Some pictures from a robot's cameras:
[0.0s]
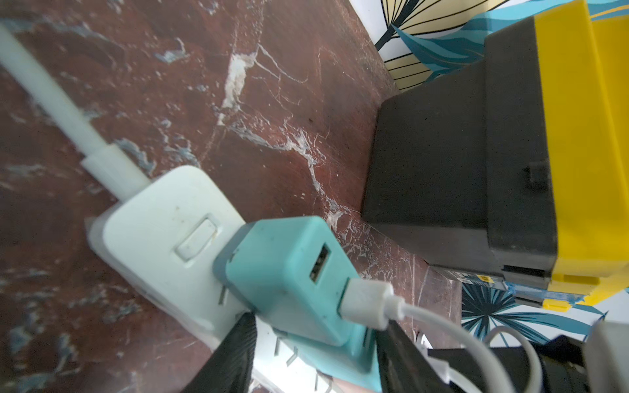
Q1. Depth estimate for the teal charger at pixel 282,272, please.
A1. It's 6.4 cm away.

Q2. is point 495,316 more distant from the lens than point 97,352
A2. yes

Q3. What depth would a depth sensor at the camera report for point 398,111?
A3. It's about 23.2 cm away.

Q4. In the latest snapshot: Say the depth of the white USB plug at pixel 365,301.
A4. Roughly 7.2 cm from the viewpoint.

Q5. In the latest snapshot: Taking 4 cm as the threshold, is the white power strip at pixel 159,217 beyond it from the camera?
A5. yes

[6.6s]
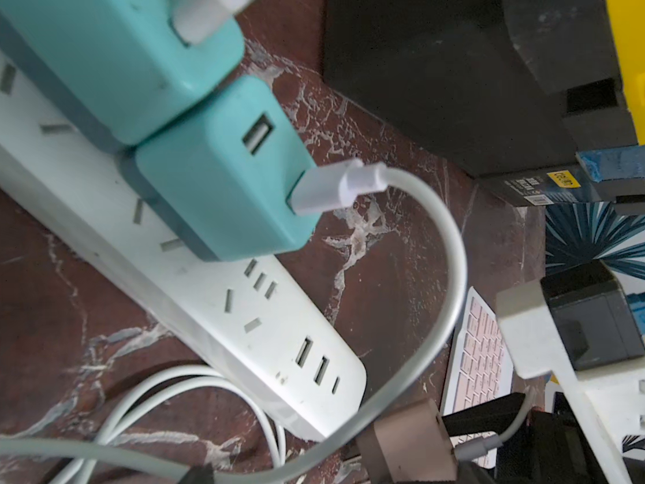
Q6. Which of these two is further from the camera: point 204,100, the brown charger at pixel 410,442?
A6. The brown charger at pixel 410,442 is the more distant one.

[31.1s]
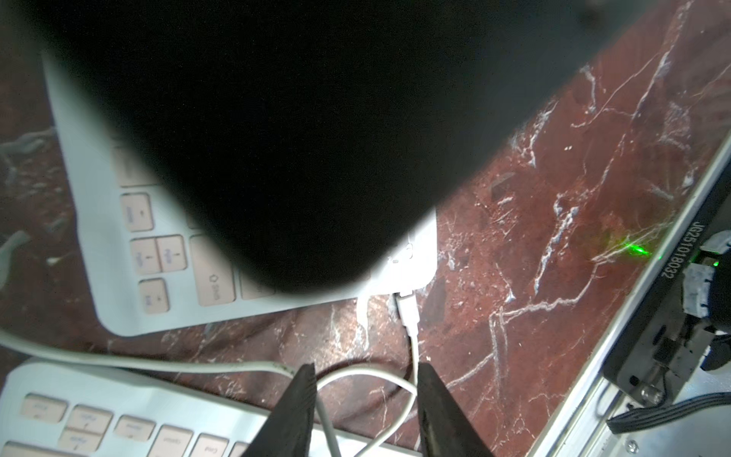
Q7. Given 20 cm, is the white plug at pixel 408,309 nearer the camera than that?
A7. yes

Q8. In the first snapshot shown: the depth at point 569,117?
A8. It's 12.7 cm away.

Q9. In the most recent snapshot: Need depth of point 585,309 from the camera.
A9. Depth: 17.7 cm.

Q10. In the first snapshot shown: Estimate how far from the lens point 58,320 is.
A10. 7.8 cm from the camera.

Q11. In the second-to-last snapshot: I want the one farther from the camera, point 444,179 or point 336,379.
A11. Point 444,179 is further.

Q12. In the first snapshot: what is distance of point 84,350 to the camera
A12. Approximately 8.2 cm.

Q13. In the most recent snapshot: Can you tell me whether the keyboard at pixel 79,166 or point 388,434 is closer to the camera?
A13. the keyboard at pixel 79,166

